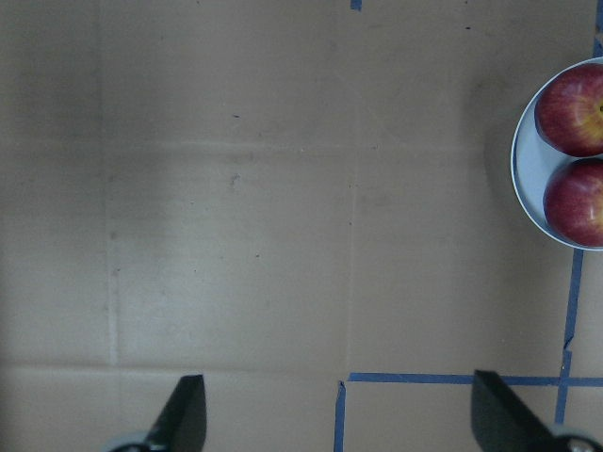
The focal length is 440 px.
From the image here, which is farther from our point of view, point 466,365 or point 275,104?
point 466,365

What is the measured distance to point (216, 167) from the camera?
17.20 inches

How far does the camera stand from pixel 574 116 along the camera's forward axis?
14.23 inches

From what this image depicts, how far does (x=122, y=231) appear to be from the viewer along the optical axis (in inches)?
17.54

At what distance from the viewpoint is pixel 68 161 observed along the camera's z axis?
436mm

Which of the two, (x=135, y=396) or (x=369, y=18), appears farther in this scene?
(x=135, y=396)

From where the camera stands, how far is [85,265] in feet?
1.477

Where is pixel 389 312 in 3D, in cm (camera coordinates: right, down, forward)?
(8.6, 9.3, 45.5)

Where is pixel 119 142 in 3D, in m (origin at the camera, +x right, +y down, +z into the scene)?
(-0.188, -0.080, 0.434)

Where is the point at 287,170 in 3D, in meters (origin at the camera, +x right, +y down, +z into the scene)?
(-0.020, -0.052, 0.437)

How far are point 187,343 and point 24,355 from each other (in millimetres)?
176

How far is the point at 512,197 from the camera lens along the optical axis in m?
0.438

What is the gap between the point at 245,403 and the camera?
470 mm

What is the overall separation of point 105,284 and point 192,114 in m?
0.198

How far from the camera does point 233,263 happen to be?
0.450m

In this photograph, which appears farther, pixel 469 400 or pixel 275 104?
pixel 469 400

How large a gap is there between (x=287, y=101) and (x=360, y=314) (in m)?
0.229

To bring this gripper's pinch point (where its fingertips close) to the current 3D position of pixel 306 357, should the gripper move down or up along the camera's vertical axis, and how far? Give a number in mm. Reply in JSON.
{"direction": "down", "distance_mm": 83}

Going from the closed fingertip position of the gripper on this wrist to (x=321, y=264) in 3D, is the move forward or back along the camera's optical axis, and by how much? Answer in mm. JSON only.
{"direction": "forward", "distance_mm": 290}

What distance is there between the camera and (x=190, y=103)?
42.9cm

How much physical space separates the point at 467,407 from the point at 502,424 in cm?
39.2

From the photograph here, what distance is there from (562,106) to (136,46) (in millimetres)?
393

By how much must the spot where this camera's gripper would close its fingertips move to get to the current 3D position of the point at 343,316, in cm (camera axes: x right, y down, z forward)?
(2.7, 3.8, 29.7)

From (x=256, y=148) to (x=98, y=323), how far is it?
0.249m

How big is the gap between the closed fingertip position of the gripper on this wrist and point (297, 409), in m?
0.342
